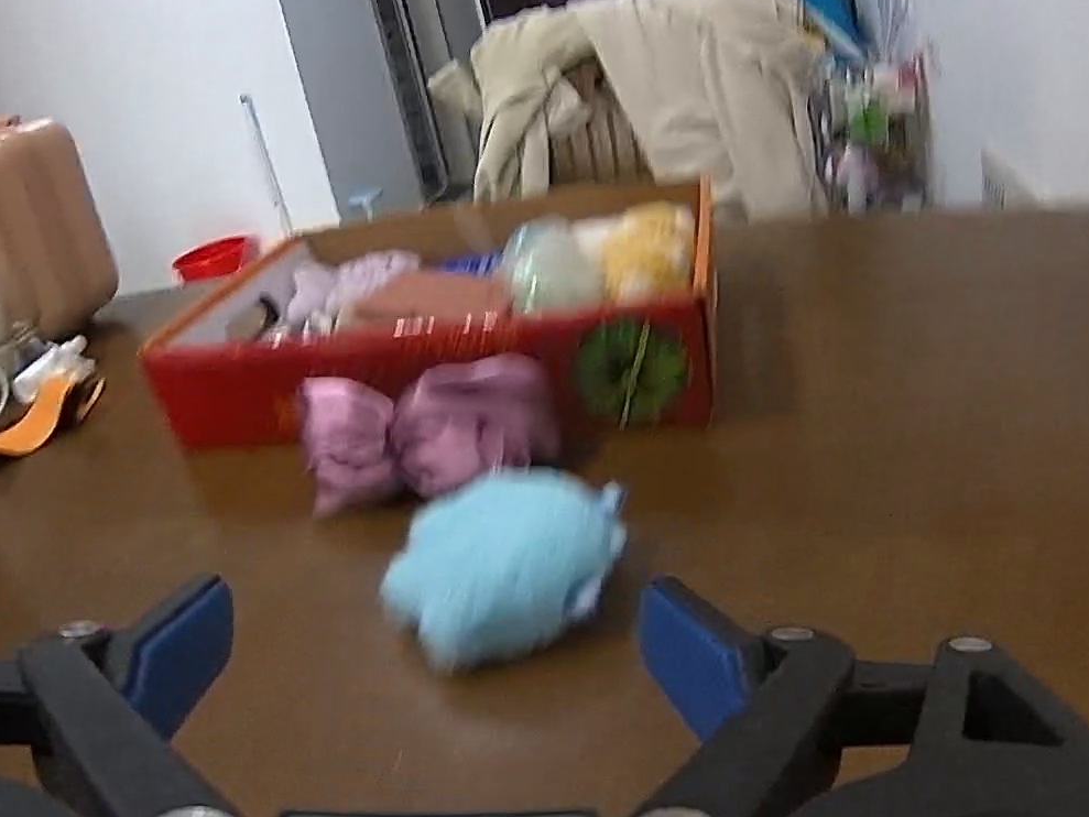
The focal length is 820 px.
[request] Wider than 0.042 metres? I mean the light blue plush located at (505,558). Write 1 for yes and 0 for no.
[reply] 1
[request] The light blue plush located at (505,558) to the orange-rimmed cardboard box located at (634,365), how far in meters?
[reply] 0.137 metres
